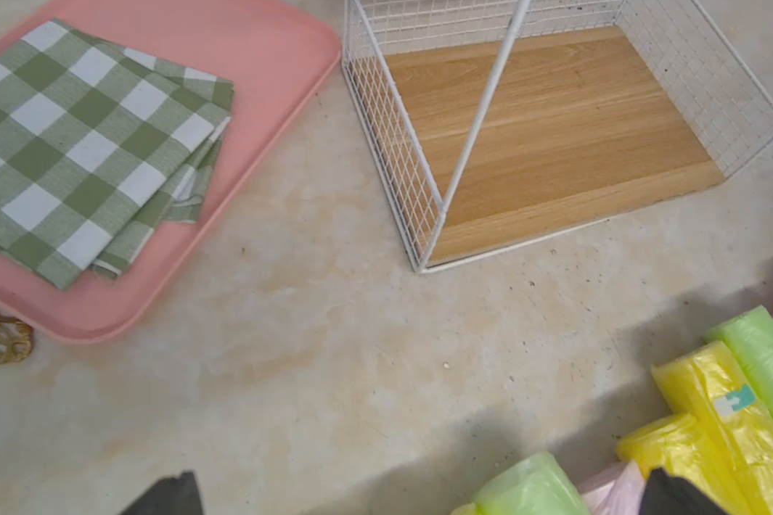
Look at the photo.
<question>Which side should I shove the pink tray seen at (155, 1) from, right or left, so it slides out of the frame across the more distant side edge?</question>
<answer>left</answer>
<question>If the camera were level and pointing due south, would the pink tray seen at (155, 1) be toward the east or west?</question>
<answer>east</answer>
